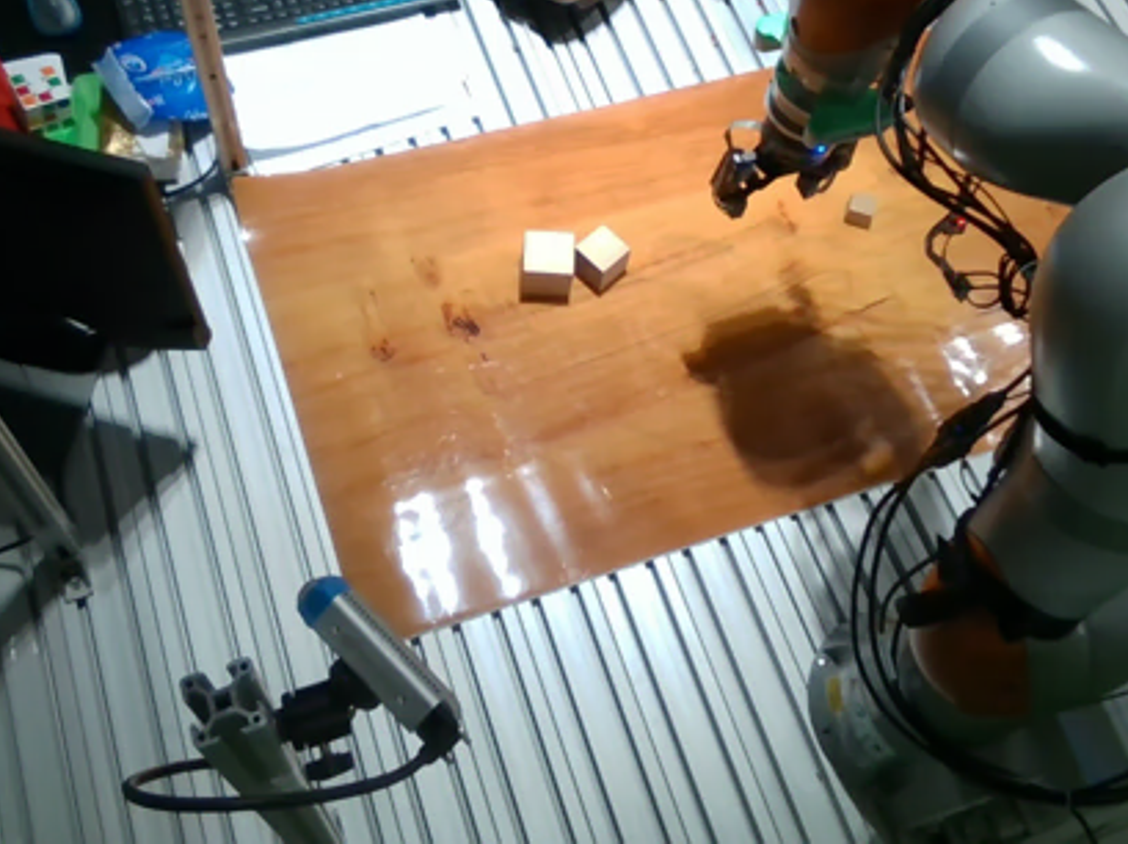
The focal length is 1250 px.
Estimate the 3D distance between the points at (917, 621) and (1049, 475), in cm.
18.4
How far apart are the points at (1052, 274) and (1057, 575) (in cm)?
25.7
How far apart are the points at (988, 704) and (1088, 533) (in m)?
0.180
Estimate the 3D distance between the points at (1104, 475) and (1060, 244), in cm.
17.5
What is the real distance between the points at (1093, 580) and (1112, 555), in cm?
2.7
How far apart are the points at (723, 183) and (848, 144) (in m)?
0.131
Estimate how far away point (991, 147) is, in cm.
84.7
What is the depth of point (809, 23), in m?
1.043
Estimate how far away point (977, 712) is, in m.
0.969
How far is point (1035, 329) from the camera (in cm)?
77.6
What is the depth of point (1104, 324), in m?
0.715
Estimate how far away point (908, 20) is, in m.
1.001
